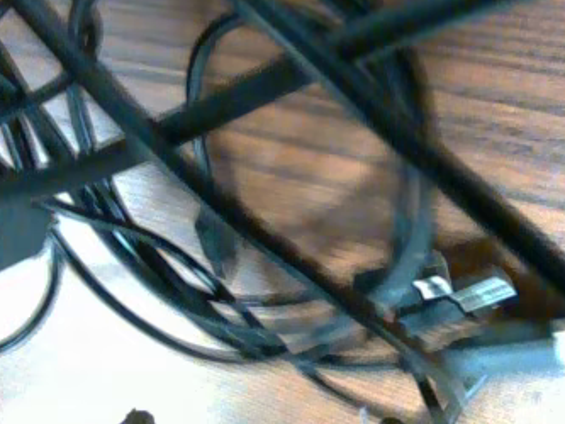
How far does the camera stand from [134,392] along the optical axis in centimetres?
21.9

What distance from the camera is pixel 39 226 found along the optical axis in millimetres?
144

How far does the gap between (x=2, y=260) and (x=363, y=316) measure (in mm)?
98

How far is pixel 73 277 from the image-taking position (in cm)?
21.0

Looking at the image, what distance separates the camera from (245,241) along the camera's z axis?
0.165m

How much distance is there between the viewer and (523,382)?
14.4cm

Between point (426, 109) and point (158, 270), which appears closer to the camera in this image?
point (426, 109)

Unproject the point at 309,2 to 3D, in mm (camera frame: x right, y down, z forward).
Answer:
(6, -50, 134)

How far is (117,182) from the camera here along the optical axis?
0.182 metres

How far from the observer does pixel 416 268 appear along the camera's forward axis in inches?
5.63

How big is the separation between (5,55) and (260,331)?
4.91 inches

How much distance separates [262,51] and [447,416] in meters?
0.114

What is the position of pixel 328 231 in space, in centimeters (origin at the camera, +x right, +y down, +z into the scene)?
(1.3, 0.6, 15.3)

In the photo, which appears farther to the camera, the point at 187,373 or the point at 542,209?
the point at 187,373

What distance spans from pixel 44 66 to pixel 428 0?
0.398 feet

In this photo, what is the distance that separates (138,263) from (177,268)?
0.61 inches

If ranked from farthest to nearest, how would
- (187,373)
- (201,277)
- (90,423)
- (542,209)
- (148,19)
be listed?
1. (90,423)
2. (187,373)
3. (201,277)
4. (148,19)
5. (542,209)

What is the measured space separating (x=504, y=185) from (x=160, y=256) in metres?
0.110

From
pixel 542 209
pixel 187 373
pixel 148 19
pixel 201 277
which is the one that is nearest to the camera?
pixel 542 209

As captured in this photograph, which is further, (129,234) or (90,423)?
(90,423)

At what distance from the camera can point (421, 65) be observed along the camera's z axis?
0.128 meters

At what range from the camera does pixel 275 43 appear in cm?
13.9

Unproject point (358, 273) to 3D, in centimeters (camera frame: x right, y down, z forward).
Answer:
(2.1, 1.7, 15.3)
